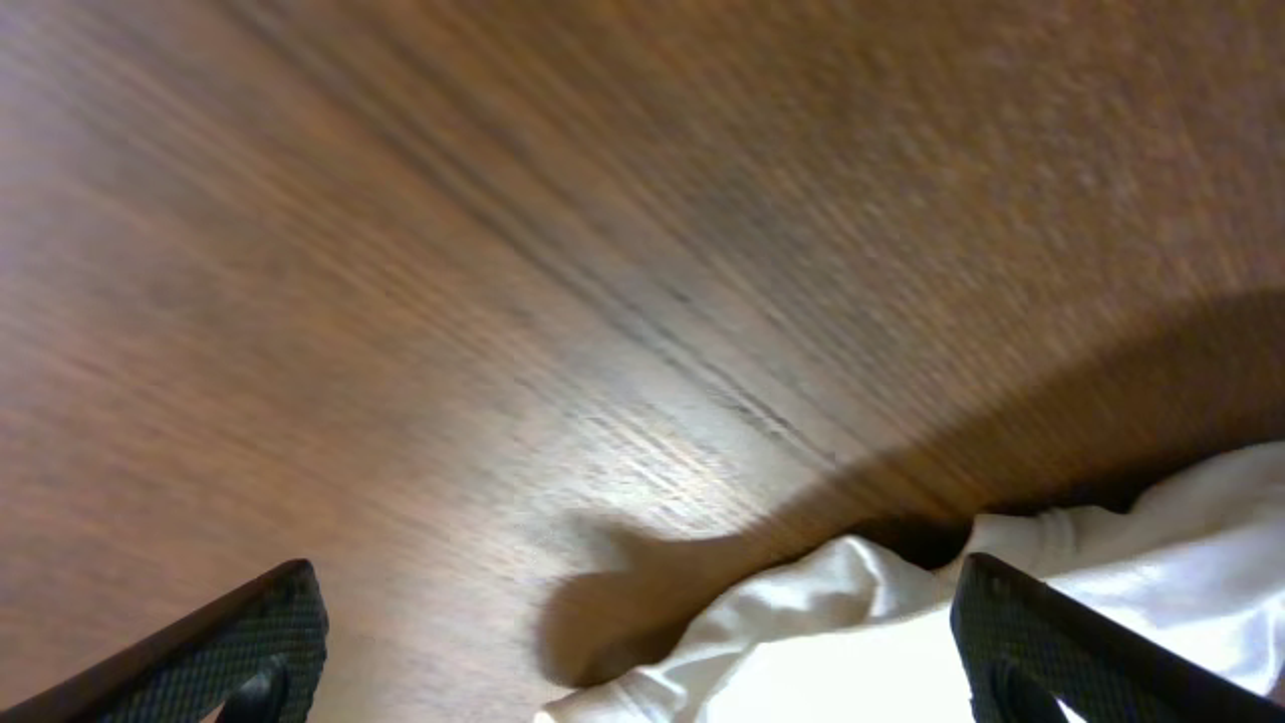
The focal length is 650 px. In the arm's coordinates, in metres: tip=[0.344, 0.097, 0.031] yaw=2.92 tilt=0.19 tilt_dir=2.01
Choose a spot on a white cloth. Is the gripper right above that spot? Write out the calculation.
White cloth: at (818, 645)
Spot straight below the gripper: (616, 410)
Offset right in the picture ≈ 0.045 m
Offset up in the picture ≈ -0.057 m
Picture right, in the arm's axes = (cos(yaw), sin(yaw)) = (cos(2.92), sin(2.92)) = (-0.976, 0.220)
Picture up, in the arm's axes = (-sin(yaw), cos(yaw)) = (-0.220, -0.976)
Move = offset right × picture right + offset up × picture up = 0.045 × (-0.976, 0.220) + (-0.057) × (-0.220, -0.976) = (-0.031, 0.066) m
Goal = tip + move = (0.344, 0.097) + (-0.031, 0.066) = (0.313, 0.163) m
Distance to move = √((-0.031)² + 0.066²) = 0.073 m
Lined up (within 0.02 m)? 0.073 ≥ 0.02, so no
